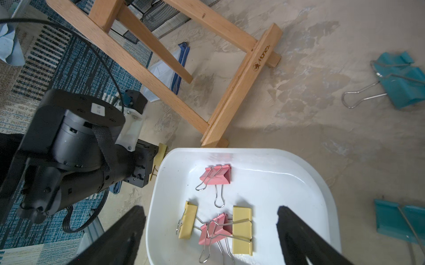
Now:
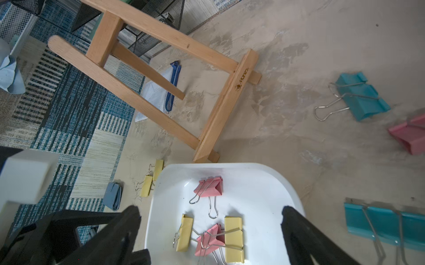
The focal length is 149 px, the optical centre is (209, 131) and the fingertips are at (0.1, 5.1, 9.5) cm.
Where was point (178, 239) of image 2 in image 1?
[181, 226]
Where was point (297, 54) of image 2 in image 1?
[325, 34]
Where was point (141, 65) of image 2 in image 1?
[149, 37]
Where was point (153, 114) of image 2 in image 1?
[161, 92]
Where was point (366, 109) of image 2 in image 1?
[411, 94]
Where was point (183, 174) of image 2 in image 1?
[188, 159]
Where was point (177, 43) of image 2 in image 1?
[191, 11]
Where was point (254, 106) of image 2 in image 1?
[271, 91]
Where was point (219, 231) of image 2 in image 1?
[226, 221]
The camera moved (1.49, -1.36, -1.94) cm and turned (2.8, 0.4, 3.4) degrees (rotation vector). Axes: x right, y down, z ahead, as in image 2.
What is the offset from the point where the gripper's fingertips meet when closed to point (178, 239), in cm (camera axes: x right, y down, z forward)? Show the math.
In image 1: (181, 226)
Lens distortion: small
Corrected for the turn = (181, 226) rotated by (-2.8, -0.4, -3.4) degrees = (185, 238)
Parallax in x = 185 - 178 = 7 px, too small to triangulate
Depth by eye ~ 26.9 cm
Right of the camera ~ -5.6 cm
Down from the camera ~ 18.2 cm
Offset = (right, down, depth) - fingertips = (-5.6, 18.2, 26.9) - (0.1, 5.1, 9.5) = (-5.7, 13.1, 17.4) cm
Would closing now pinch that exact spot? no
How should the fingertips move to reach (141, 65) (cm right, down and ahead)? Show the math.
In image 1: (149, 37)
Lens distortion: small, but non-square pixels can throw off triangulation
Depth by eye ~ 26.2 cm
Right of the camera ~ -12.1 cm
Down from the camera ~ -10.8 cm
Offset = (right, down, depth) - fingertips = (-12.1, -10.8, 26.2) - (0.1, 5.1, 9.5) = (-12.2, -15.9, 16.7) cm
Would closing now pinch that exact spot? no
